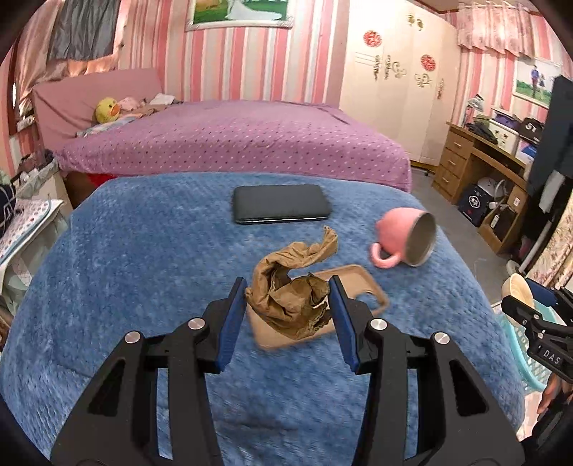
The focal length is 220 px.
Pixel (x=131, y=84) is it farther from camera than the crumpled brown paper wad seen at (x=291, y=297)?

Yep

Report the depth value at pixel (x=307, y=328). Give it in centimetres. Number only.

10.6

Looking at this photo, what's the depth of pixel (x=434, y=161)? Give it in centimetres. Number only.

238.2

which one closer to camera, pixel (x=456, y=122) or pixel (x=315, y=120)?

pixel (x=315, y=120)

From where this photo was taken, how far away is pixel (x=407, y=189)? Give it in centimetres. Number only.

100.2

Depth of pixel (x=401, y=228) from the viewer? Give it in centimetres. Number only.

26.0

Find the distance between the crumpled brown paper wad seen at (x=291, y=297) and pixel (x=307, y=328). Give it in centimetres. Number only.

2.1

